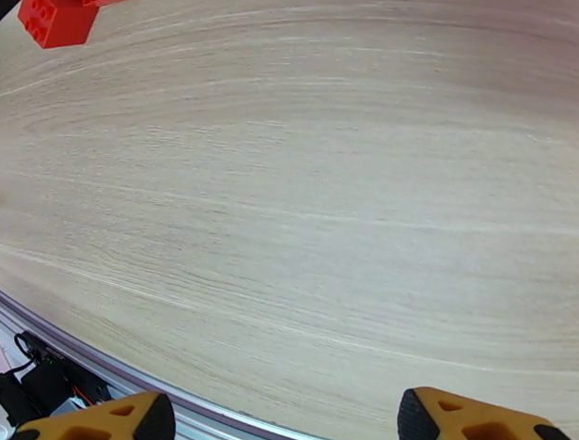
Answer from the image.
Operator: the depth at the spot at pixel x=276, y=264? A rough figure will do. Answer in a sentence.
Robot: Along the camera's viewing axis, the spot at pixel x=276, y=264 is 230 mm out.
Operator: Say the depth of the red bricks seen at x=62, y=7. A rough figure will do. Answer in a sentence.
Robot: The camera depth at the red bricks seen at x=62, y=7 is 188 mm.
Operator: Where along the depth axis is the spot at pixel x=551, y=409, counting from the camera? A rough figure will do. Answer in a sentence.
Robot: The distance between the lens and the spot at pixel x=551, y=409 is 187 mm.
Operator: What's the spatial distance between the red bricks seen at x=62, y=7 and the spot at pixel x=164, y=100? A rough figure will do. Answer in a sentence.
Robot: The actual distance between the red bricks seen at x=62, y=7 and the spot at pixel x=164, y=100 is close to 98 mm.
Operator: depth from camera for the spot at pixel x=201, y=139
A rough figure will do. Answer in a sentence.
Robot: Looking through the camera, the spot at pixel x=201, y=139 is about 220 mm away.
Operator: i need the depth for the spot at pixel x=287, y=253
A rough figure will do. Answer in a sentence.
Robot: The camera is separated from the spot at pixel x=287, y=253 by 224 mm.
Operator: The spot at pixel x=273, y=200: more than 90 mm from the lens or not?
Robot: Yep.
